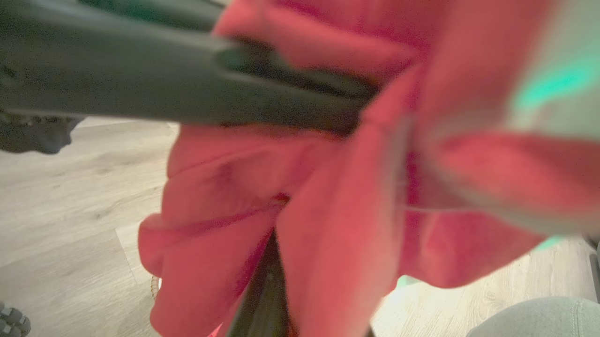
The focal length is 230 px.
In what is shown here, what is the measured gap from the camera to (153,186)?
2.357 ft

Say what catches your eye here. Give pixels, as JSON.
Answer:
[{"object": "red garment", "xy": [337, 224]}]
